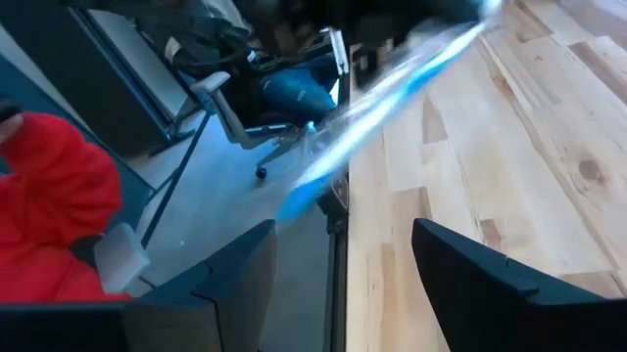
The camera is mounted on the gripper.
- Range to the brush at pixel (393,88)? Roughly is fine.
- 15 cm
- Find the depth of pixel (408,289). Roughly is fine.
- 30 cm
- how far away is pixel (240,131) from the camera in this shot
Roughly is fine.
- 145 cm
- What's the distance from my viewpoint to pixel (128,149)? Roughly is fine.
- 254 cm
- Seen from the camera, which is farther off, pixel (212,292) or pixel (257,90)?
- Pixel (257,90)
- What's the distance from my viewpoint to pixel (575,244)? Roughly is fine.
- 27 cm
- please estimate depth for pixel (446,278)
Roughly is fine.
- 8 cm
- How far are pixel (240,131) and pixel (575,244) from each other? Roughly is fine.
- 134 cm
